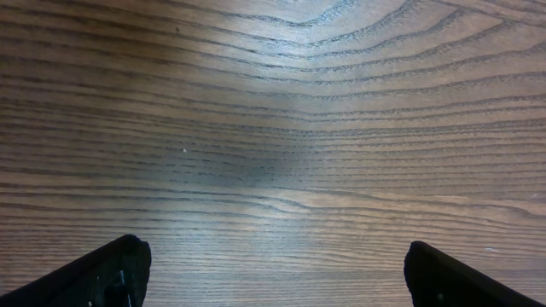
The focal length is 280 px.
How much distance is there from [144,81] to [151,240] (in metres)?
0.100

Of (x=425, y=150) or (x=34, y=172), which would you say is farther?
(x=425, y=150)

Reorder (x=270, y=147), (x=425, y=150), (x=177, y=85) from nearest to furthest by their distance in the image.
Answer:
(x=177, y=85)
(x=270, y=147)
(x=425, y=150)

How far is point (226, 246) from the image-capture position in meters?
0.190

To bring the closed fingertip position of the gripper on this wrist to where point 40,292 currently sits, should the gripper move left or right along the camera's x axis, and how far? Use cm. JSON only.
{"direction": "left", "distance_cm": 4.8}

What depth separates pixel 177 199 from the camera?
16.9 cm

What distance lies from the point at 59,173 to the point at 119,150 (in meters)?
0.035

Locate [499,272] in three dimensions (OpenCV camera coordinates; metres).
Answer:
(0.211, 0.111, 0.257)

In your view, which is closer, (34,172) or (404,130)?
(34,172)

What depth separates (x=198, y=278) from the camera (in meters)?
0.197

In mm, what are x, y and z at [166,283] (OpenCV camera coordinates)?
(-76, 91, 193)

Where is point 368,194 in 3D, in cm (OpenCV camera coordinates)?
(6.6, 2.8, 19.3)

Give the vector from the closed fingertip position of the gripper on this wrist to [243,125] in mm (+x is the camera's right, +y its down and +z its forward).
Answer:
(-16, -50, 63)

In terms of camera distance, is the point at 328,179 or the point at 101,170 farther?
the point at 328,179

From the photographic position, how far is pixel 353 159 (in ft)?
0.589

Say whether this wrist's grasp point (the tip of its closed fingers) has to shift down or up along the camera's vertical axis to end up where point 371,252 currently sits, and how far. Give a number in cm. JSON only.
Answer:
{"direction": "down", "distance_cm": 4.4}

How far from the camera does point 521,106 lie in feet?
0.611

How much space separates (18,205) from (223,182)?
0.114 m

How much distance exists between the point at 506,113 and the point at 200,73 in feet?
0.662

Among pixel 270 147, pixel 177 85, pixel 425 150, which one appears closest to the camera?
pixel 177 85

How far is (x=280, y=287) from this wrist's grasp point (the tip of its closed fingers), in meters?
0.139

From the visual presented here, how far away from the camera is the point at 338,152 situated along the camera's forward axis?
0.175 m

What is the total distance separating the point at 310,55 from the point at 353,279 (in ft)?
0.589

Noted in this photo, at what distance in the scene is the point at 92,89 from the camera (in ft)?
0.450

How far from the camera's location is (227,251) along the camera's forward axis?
191 millimetres

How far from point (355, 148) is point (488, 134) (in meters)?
0.099

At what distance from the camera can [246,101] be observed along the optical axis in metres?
0.153
